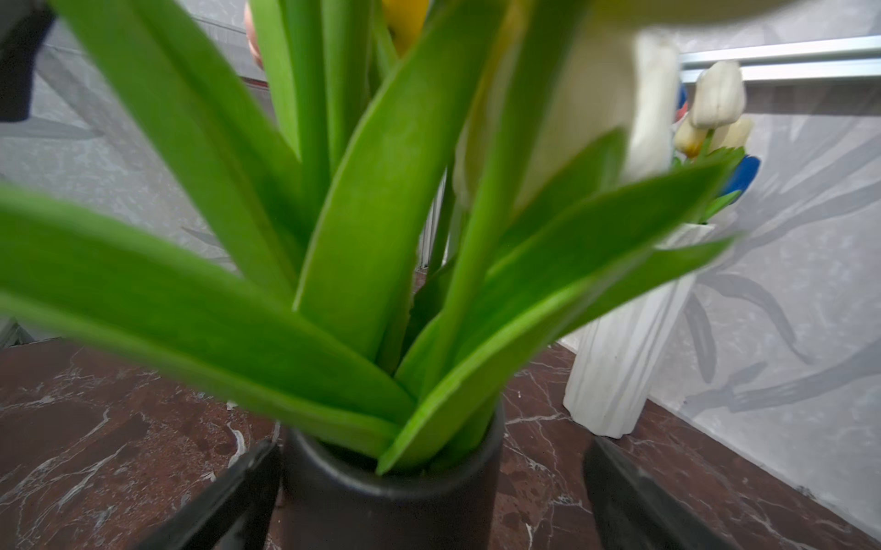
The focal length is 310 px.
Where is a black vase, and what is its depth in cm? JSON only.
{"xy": [347, 508], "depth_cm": 7.6}
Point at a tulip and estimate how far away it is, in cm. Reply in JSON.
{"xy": [720, 94], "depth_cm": 23.7}
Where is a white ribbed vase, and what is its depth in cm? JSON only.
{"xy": [622, 342], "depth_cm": 32.5}
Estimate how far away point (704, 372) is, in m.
0.417
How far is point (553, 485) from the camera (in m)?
0.307
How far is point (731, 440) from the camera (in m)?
0.402
